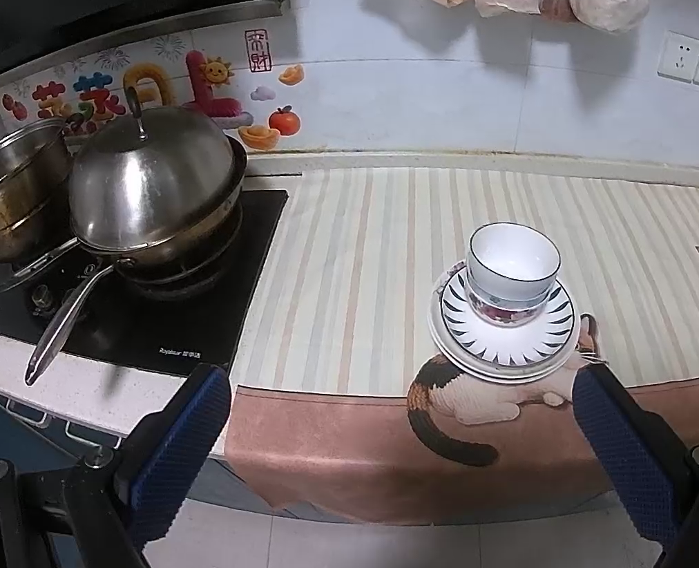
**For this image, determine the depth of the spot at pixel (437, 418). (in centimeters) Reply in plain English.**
The range from the camera to the spot at pixel (437, 418) is 47.3 centimeters.

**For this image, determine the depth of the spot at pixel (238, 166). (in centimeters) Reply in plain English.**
The range from the camera to the spot at pixel (238, 166) is 59.4 centimeters.

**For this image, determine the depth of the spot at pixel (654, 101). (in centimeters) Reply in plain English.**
The range from the camera to the spot at pixel (654, 101) is 59.3 centimeters.

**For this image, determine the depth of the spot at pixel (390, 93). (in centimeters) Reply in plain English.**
The range from the camera to the spot at pixel (390, 93) is 67.9 centimeters.

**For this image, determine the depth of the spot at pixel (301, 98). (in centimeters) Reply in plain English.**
The range from the camera to the spot at pixel (301, 98) is 70.2 centimeters.

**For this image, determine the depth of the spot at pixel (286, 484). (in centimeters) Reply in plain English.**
The range from the camera to the spot at pixel (286, 484) is 49.4 centimeters.

